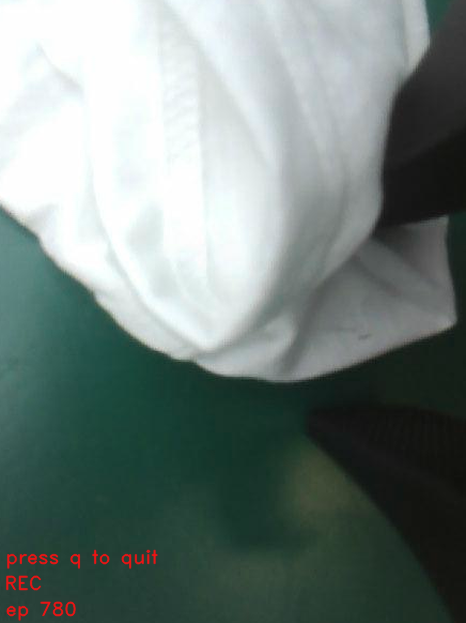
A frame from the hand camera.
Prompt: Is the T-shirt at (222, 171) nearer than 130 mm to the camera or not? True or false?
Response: True.

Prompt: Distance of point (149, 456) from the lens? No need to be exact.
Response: 105 mm.

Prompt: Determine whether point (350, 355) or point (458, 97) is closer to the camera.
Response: Point (458, 97).

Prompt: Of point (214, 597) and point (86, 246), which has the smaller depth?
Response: Point (86, 246).

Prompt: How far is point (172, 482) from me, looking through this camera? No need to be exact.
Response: 106 mm.

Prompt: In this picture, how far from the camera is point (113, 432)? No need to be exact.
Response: 103 mm.

